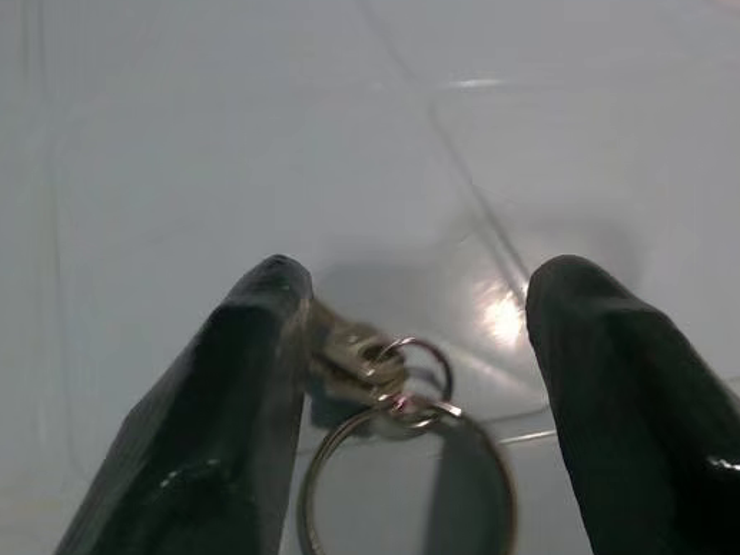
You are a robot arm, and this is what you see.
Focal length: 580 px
**Question:** Distance from camera to the spot at pixel (x=630, y=6) minus distance to the spot at pixel (x=643, y=136): what is it? Answer in a sentence.
**Answer:** Measured from the camera, the spot at pixel (x=630, y=6) sits behind the spot at pixel (x=643, y=136) by 4.7 centimetres.

**Question:** Which is the closer of the two, the spot at pixel (x=365, y=293) or the spot at pixel (x=588, y=379)? Answer in a sentence.
**Answer:** In the depth comparison of the spot at pixel (x=365, y=293) and the spot at pixel (x=588, y=379), the closer one is the spot at pixel (x=588, y=379).

**Question:** What depth would a depth sensor at the camera report for the spot at pixel (x=518, y=392)? Answer in a sentence.
**Answer:** The image puts the spot at pixel (x=518, y=392) at a depth of 12.5 centimetres.

**Question:** I need to know: is the spot at pixel (x=133, y=286) over 30 centimetres from the camera? Return a boolean.
**Answer:** false

**Question:** Estimate the distance that separates the spot at pixel (x=133, y=286) and the spot at pixel (x=295, y=133). Answer in a sentence.
**Answer:** Measured in 3D, the distance from the spot at pixel (x=133, y=286) to the spot at pixel (x=295, y=133) is 6.6 centimetres.

**Question:** How far from the camera would you say the spot at pixel (x=295, y=133) is? Answer in a sentence.
**Answer:** In this image, the depth of the spot at pixel (x=295, y=133) is roughly 17.2 centimetres.

**Question:** Distance between the spot at pixel (x=365, y=293) and the spot at pixel (x=518, y=392) please
Answer in a sentence.
**Answer:** Measured point to point, the spot at pixel (x=365, y=293) and the spot at pixel (x=518, y=392) are 4.1 centimetres apart.

